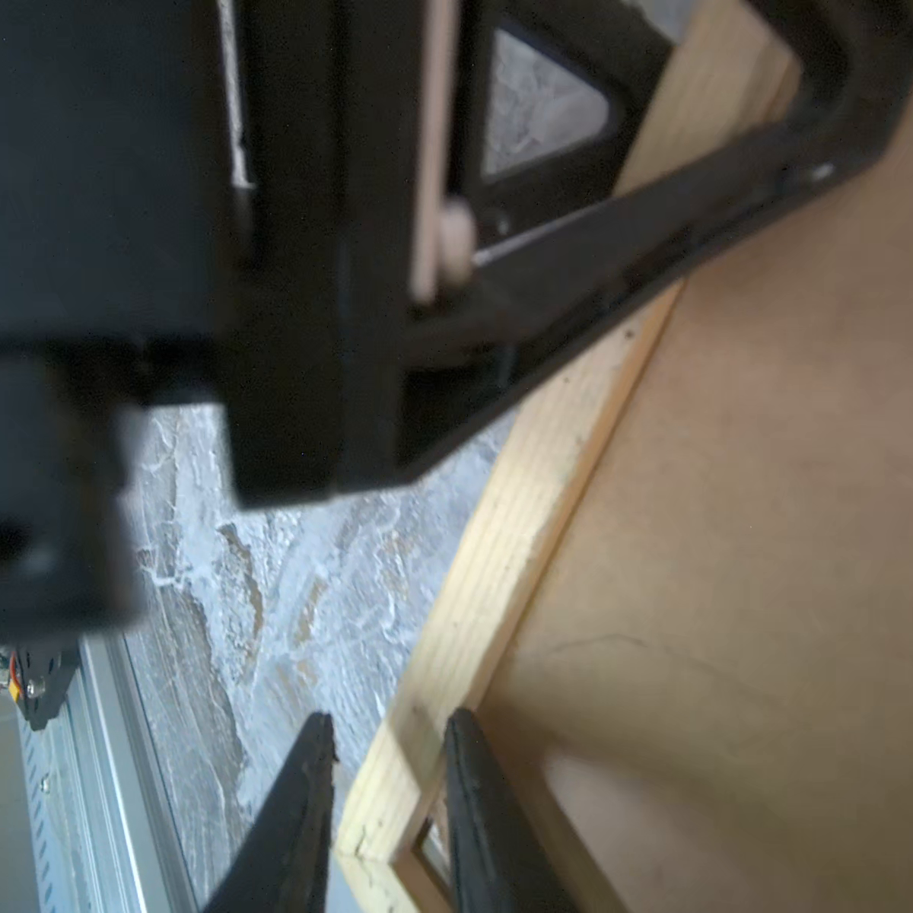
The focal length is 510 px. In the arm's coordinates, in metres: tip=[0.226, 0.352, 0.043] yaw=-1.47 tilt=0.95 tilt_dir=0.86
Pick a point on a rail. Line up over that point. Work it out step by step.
Rail: at (529, 489)
Going straight down, the gripper lands at: (431, 718)
Gap right in the picture: about 0.025 m
Gap up in the picture: about 0.043 m
Picture right, in the arm's axes = (cos(yaw), sin(yaw)) = (cos(-1.47), sin(-1.47)) = (0.101, -0.995)
Picture up, in the arm's axes = (-sin(yaw), cos(yaw)) = (0.995, 0.101)
Move = gap right * picture right + gap up * picture up = 0.025 * (0.101, -0.995) + 0.043 * (0.995, 0.101) = (0.045, -0.021) m
New position = tip + move = (0.226, 0.352) + (0.045, -0.021) = (0.271, 0.331) m
Distance to move = sqrt(0.045^2 + (-0.021)^2) = 0.050 m
Already lined up (within 0.02 m)? 0.050 >= 0.02, so no
